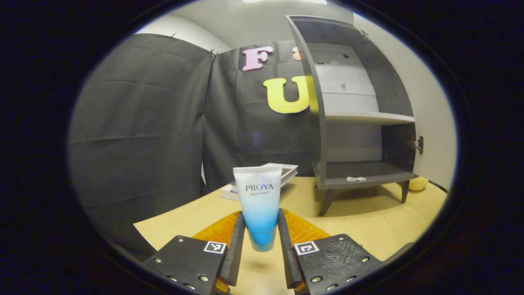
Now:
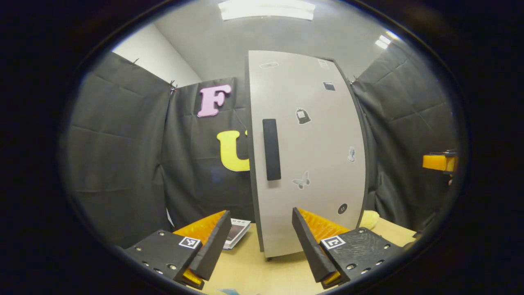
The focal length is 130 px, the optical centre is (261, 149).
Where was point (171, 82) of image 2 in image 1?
[211, 51]
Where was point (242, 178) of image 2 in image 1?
[289, 120]
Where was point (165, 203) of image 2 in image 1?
[202, 152]
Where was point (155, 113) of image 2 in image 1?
[198, 70]
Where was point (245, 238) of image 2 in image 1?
[289, 188]
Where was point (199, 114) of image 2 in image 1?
[244, 69]
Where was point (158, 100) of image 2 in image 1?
[201, 62]
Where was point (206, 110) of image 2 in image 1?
[250, 64]
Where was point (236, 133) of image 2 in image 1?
[283, 80]
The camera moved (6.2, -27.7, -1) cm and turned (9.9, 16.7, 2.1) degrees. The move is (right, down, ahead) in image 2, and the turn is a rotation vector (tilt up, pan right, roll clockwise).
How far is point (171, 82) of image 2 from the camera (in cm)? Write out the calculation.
Match in image 1: (211, 51)
Lens distortion: too large to triangulate
Estimated depth ≈ 96.3 cm
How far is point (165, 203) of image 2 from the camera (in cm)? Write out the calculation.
Match in image 1: (202, 152)
Lens distortion: too large to triangulate
Estimated depth ≈ 73.0 cm
